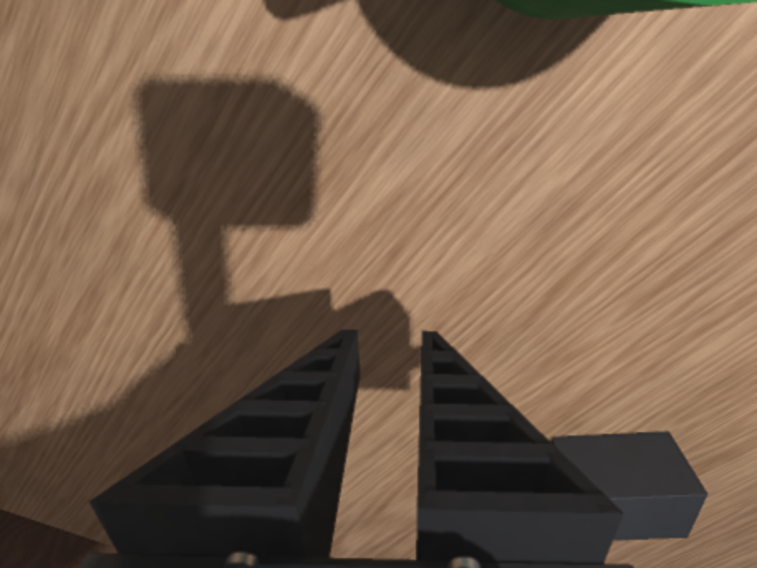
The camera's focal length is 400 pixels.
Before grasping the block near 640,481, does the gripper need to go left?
no
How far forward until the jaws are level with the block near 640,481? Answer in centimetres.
approximately 3.4 centimetres
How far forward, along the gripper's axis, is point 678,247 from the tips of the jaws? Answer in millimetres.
approximately 57 millimetres
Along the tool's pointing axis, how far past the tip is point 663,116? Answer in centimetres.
approximately 5.5 centimetres
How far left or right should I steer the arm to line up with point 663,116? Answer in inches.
3.8 inches right
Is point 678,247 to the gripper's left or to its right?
right
